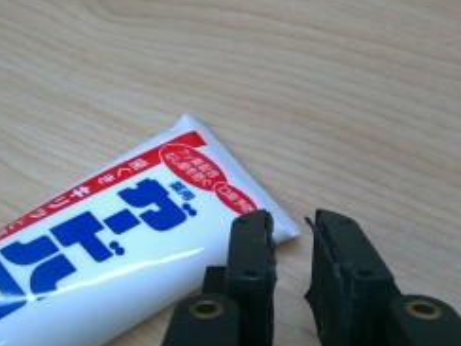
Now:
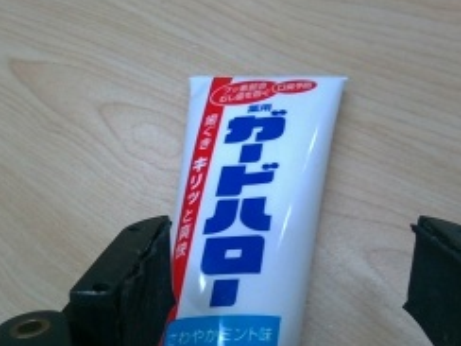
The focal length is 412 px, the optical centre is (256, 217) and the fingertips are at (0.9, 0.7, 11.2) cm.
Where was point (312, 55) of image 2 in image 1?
[126, 78]
